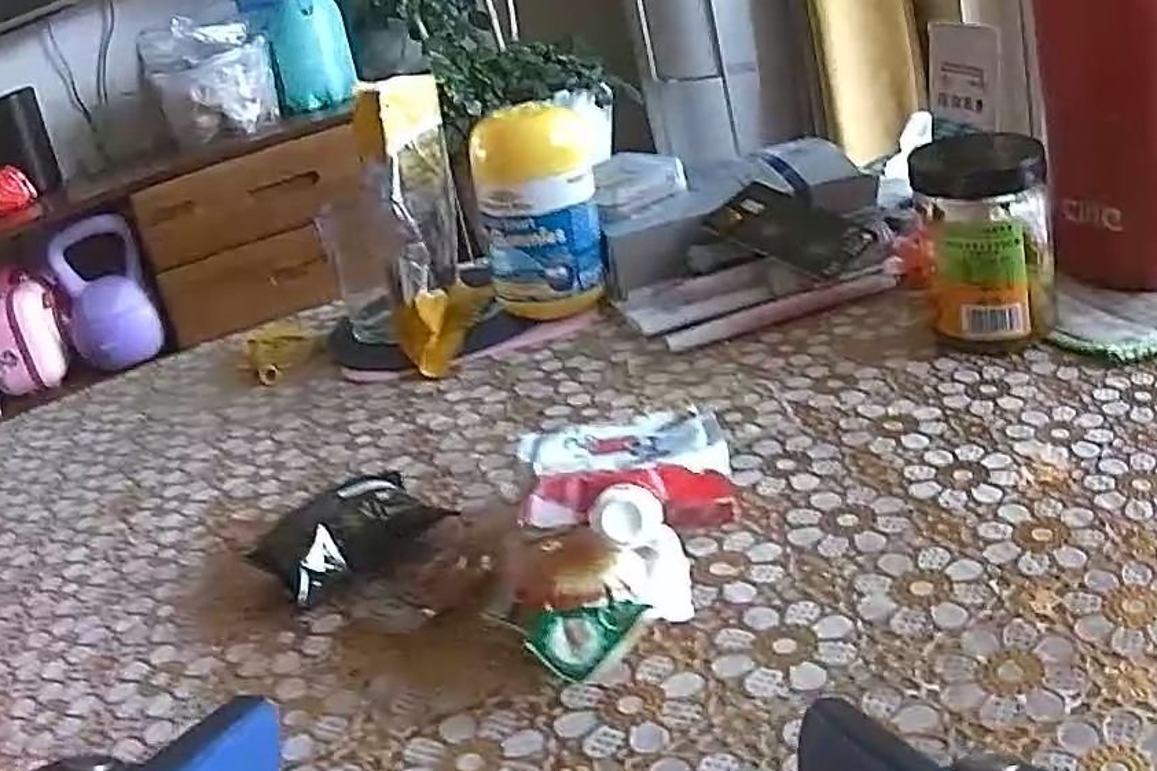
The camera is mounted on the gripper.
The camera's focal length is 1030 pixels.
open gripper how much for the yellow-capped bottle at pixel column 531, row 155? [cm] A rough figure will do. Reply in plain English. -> Width-wise, the yellow-capped bottle at pixel column 531, row 155 comes in at 6 cm.
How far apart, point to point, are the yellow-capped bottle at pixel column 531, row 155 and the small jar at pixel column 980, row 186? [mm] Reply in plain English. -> The segment joining the yellow-capped bottle at pixel column 531, row 155 and the small jar at pixel column 980, row 186 has a length of 211 mm.
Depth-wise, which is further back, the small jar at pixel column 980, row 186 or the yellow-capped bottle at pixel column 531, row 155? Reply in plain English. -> Of the small jar at pixel column 980, row 186 and the yellow-capped bottle at pixel column 531, row 155, the one sitting further away is the yellow-capped bottle.
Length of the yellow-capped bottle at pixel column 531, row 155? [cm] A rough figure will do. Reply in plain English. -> The true length of the yellow-capped bottle at pixel column 531, row 155, not its pixel size, is 11 cm.
